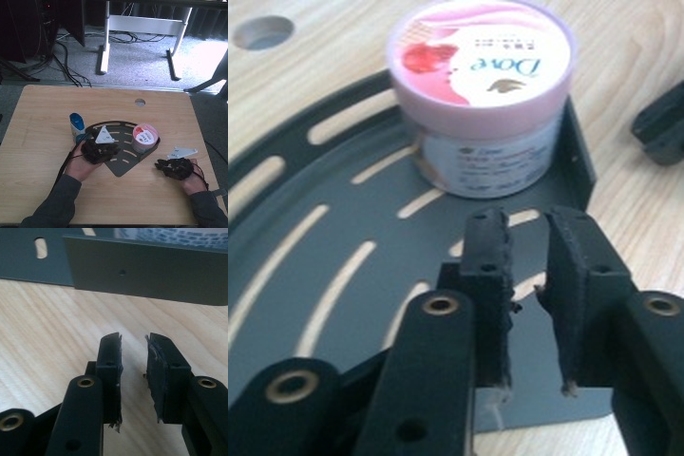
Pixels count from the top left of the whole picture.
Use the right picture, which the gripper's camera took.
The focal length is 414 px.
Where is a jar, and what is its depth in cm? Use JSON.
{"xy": [480, 67], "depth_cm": 20.0}
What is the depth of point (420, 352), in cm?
6.3
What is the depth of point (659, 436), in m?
0.062
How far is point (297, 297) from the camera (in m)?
0.211
